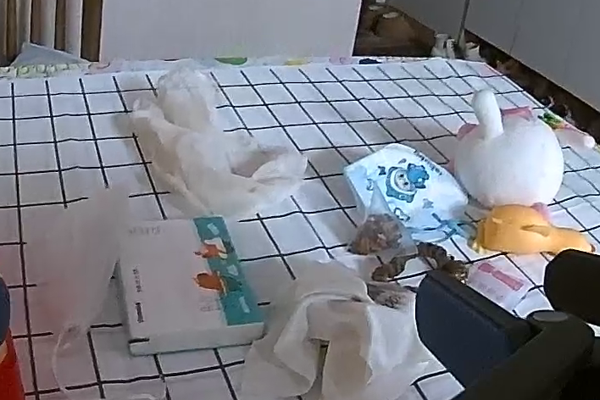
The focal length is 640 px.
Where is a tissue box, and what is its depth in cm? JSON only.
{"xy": [180, 273], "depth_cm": 41.4}
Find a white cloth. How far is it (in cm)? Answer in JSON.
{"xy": [373, 358], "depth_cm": 33.3}
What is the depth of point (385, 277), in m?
0.45
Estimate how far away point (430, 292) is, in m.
0.13
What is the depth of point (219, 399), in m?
0.35
